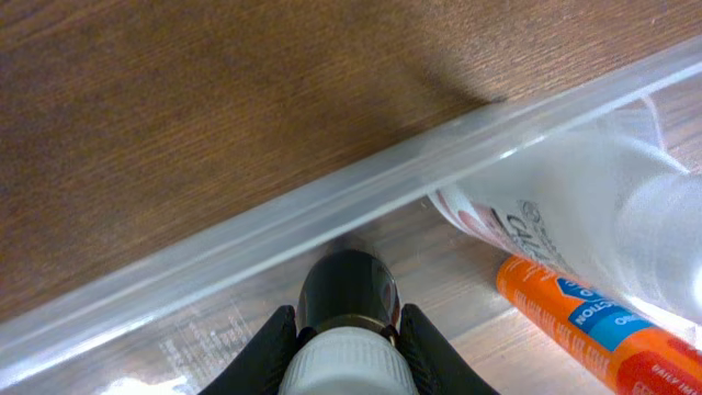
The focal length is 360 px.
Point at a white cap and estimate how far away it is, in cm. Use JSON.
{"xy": [349, 363], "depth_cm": 6.9}
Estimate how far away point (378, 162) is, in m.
0.172
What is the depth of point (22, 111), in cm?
14.9
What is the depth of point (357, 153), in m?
0.171
